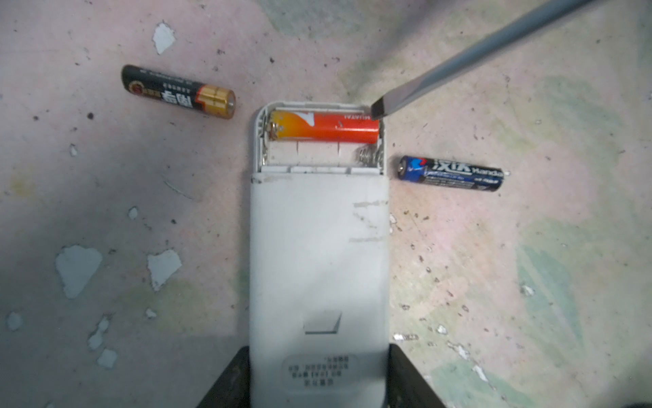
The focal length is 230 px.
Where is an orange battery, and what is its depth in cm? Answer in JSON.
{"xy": [354, 128], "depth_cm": 9.2}
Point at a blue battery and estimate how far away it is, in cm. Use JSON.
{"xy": [435, 172], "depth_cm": 9.5}
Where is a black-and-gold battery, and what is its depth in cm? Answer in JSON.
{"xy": [207, 98], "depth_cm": 9.2}
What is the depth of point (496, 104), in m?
0.106
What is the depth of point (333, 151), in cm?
9.5
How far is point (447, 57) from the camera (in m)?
0.106
